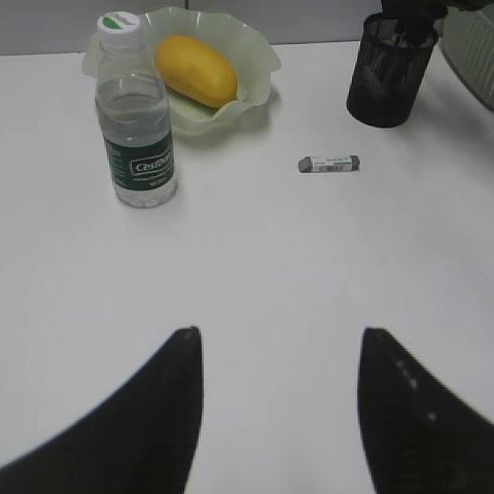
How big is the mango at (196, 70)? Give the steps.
Actual size ≈ 10.7 cm
Endpoints: (155, 50), (235, 90)
Size in the image = √((235 − 155)² + (90 − 50)²) = 89 px
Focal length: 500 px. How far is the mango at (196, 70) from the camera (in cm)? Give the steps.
Depth = focal length × actual size / size in the image = 500 × 10.7 / 89 = 60.1 cm
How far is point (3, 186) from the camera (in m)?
0.483
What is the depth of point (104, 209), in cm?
47.7
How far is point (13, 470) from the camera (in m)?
0.065
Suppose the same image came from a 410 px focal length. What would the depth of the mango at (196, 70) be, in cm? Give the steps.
Depth = focal length × actual size / size in the image = 410 × 10.7 / 89 = 49.3 cm
